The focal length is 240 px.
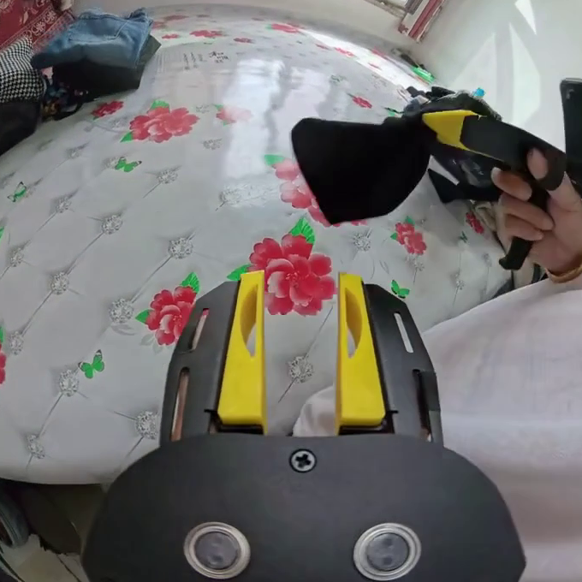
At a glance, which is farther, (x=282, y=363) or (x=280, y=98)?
(x=280, y=98)

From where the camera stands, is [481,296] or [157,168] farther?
[481,296]

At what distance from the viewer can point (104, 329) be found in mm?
277

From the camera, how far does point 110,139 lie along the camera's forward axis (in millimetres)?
381

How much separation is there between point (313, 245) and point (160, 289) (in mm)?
257

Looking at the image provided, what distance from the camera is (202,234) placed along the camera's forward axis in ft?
1.20

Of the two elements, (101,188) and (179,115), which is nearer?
(101,188)

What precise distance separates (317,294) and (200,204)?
0.25 metres

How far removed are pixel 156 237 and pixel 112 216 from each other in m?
0.10

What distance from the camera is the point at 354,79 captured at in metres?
0.79

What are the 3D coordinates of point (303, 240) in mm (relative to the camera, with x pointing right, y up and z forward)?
(21, 86, 408)

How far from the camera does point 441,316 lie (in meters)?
0.43

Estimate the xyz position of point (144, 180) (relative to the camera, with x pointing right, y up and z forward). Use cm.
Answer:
(-27.6, 19.8, 37.1)

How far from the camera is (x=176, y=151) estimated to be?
410mm

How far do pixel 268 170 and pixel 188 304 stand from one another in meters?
0.30

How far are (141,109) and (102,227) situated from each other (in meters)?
0.37

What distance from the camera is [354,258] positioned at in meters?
0.42

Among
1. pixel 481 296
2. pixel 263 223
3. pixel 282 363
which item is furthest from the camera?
pixel 481 296

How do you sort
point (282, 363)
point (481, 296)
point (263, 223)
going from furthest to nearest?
point (481, 296), point (263, 223), point (282, 363)

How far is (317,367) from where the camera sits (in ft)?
1.10

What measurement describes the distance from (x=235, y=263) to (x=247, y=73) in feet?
2.36

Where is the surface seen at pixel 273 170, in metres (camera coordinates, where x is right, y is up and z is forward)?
(-0.038, 0.243, 0.451)

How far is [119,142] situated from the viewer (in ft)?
1.26
